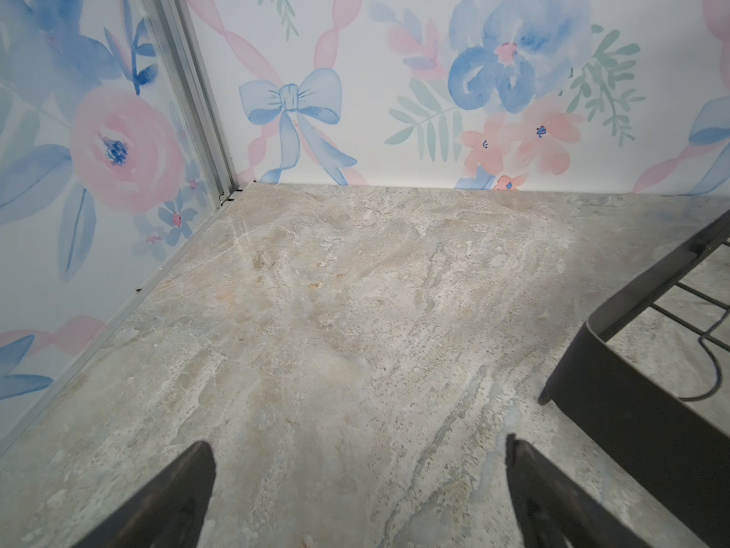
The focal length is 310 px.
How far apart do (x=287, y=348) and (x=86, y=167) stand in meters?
0.254

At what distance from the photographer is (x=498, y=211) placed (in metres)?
0.363

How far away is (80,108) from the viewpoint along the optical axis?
27.7 cm

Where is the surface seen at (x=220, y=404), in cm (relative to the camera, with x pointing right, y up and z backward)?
(-9.5, -8.1, -19.9)

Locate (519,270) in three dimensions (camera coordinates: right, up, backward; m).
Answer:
(0.143, 0.003, -0.285)

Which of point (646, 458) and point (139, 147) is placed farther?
point (139, 147)

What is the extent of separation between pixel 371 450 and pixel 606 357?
128 mm

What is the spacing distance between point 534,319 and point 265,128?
412 mm

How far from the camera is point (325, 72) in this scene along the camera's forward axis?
1.289 feet

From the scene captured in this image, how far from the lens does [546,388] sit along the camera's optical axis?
0.632ft

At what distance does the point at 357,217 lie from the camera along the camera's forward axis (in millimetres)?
367

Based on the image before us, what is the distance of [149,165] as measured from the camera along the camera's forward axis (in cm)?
35.1

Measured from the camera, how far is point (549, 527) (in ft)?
0.253

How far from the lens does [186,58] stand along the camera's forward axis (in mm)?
383

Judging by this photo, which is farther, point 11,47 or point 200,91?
point 200,91

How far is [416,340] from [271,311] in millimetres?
123

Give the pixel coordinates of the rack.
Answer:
(641, 380)

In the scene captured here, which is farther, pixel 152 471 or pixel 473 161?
pixel 473 161
